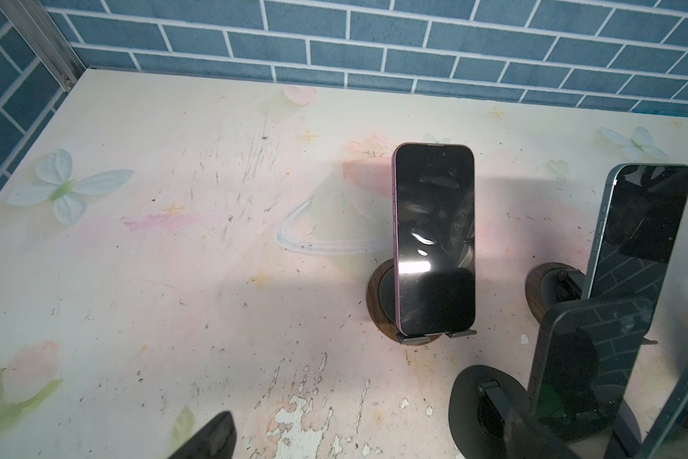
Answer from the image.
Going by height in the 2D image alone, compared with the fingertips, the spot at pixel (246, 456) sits lower.
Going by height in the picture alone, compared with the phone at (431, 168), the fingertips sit lower.
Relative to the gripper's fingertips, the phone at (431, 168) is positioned 5.4 centimeters to the right, 5.2 centimeters up and 16.8 centimeters forward.
